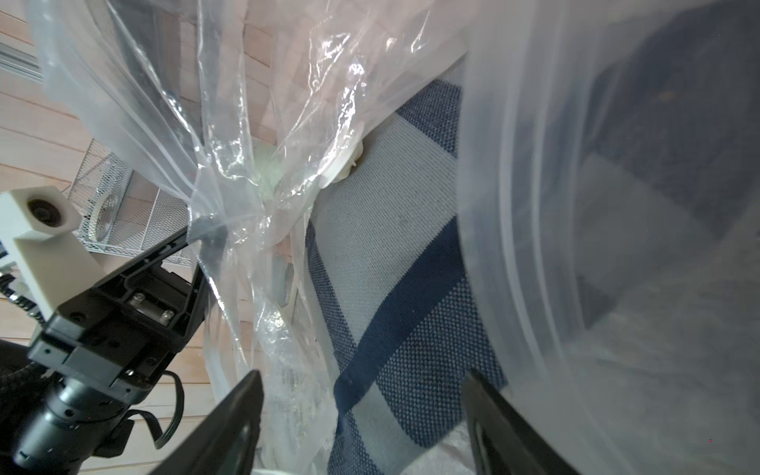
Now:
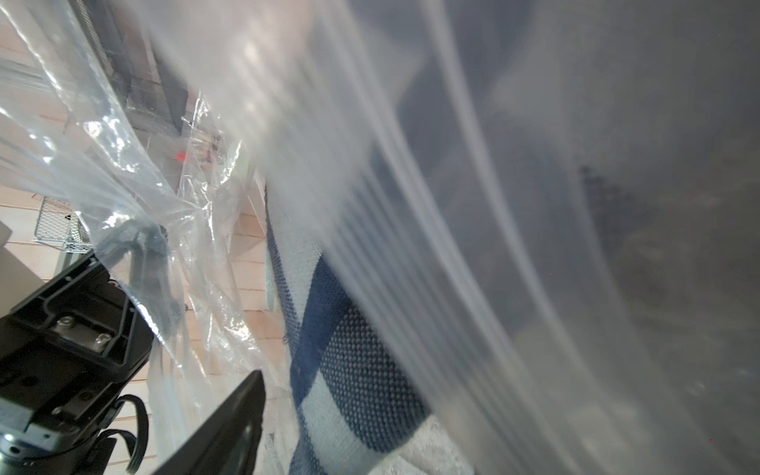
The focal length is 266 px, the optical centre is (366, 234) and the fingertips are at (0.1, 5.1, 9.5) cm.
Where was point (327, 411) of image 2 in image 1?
[381, 414]
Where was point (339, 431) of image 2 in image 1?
[391, 430]
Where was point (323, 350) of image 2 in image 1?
[381, 367]
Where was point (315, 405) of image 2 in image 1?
[367, 409]
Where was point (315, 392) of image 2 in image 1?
[368, 399]
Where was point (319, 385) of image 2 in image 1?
[373, 394]
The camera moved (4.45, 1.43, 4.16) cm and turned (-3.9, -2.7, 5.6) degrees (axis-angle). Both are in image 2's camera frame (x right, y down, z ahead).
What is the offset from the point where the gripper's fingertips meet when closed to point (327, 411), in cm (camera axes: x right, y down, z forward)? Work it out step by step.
Match in image 1: (381, 414)
Lens distortion: small
Corrected for the turn = (381, 414) rotated by (3.9, 2.7, -5.6) degrees = (409, 387)
Disparity in x = 409 − 327 = 82 px
Pixels from centre = 409 − 366 = 43 px
Depth = (focal length × move right − pixels from centre × move ahead) ÷ disparity = (266 × 4.45 − 43 × 4.16) ÷ 82 = (1183.7 − 178.88) ÷ 82 = 1004.82 ÷ 82 = 12.3 cm
Right of the camera ≈ -1.8 cm
Down from the camera ≈ 7.7 cm
Offset = (right, down, depth) − fingertips = (-1.8, 7.7, 12.3) − (0.1, 5.1, 9.5) = (-1.9, 2.6, 2.8) cm
Between the fingers? no
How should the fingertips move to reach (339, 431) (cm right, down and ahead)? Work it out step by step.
Match in image 1: (391, 430)
Lens distortion: small
Corrected for the turn = (391, 430) rotated by (3.9, 2.7, -5.6) degrees = (420, 401)
Disparity in x = 420 − 339 = 81 px
Pixels from centre = 420 − 366 = 54 px
Depth = (focal length × move right − pixels from centre × move ahead) ÷ disparity = (266 × 4.45 − 54 × 4.16) ÷ 81 = (1183.7 − 224.64) ÷ 81 = 959.06 ÷ 81 = 11.8 cm
Right of the camera ≈ -1.2 cm
Down from the camera ≈ 8.2 cm
Offset = (right, down, depth) − fingertips = (-1.2, 8.2, 11.8) − (0.1, 5.1, 9.5) = (-1.3, 3.1, 2.3) cm
Between the fingers? no
